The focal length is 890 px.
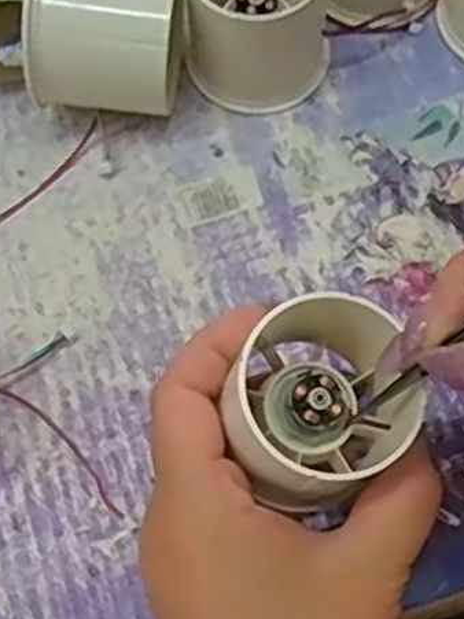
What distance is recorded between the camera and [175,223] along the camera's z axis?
34.5 cm

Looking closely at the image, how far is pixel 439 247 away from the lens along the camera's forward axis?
1.097 ft

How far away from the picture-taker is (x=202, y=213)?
34.6 cm

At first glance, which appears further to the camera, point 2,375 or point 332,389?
point 2,375

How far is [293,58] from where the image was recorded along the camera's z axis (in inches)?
13.65

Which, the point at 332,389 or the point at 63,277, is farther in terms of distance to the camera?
the point at 63,277

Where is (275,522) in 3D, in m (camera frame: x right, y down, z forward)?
(0.012, 0.058, 0.238)

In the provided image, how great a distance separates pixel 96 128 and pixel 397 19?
0.422ft

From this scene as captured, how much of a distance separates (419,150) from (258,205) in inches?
2.63

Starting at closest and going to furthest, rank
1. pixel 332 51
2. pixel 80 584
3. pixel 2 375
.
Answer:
1. pixel 80 584
2. pixel 2 375
3. pixel 332 51

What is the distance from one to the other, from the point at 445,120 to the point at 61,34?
0.148 meters

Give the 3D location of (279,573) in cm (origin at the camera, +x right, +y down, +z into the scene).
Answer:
(1.2, 6.9, 22.9)

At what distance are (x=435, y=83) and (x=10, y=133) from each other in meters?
0.170

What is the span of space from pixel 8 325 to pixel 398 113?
0.563ft

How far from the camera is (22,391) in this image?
12.54 inches

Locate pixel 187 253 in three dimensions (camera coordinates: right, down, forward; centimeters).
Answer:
(-1.7, -2.1, 34.0)

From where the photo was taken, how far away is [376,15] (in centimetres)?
36.9

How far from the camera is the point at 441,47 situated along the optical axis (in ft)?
1.210

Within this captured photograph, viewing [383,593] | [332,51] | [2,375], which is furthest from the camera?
[332,51]

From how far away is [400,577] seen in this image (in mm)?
240

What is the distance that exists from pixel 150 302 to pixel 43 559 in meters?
0.099

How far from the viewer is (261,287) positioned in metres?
0.333

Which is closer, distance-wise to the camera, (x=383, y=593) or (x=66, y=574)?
(x=383, y=593)
